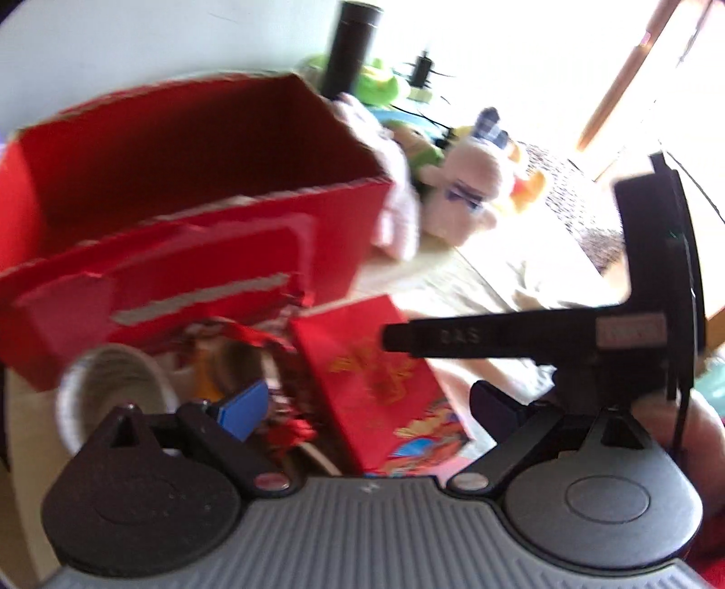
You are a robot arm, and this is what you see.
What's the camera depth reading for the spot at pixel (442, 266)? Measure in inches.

14.3 in or so.

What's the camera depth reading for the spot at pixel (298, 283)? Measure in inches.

9.7 in or so.

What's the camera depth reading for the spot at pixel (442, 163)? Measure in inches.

13.5 in or so.

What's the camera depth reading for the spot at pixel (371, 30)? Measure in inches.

14.1 in or so.

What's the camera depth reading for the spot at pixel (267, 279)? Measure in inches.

8.7 in or so.

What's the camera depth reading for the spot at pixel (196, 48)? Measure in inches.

17.3 in or so.

